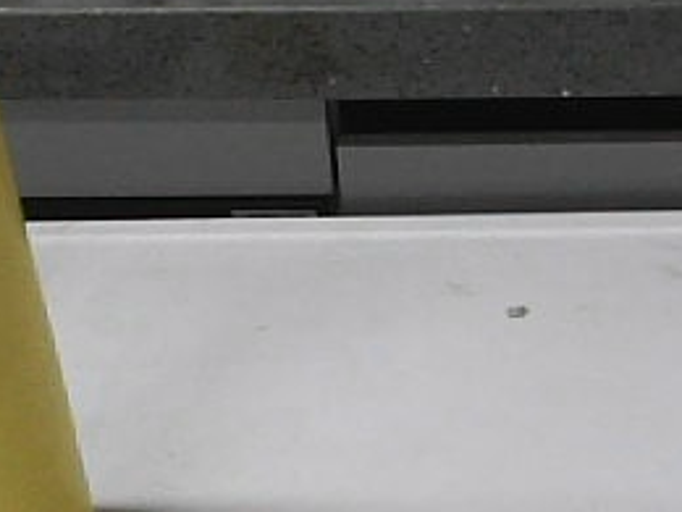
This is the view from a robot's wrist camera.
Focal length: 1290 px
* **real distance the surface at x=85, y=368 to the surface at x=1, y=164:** 177 millimetres.
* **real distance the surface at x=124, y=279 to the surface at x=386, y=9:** 156 millimetres.
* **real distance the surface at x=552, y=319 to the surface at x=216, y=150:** 184 millimetres.
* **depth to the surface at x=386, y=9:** 545 millimetres.
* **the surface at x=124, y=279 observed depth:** 557 millimetres.
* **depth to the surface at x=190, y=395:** 470 millimetres.
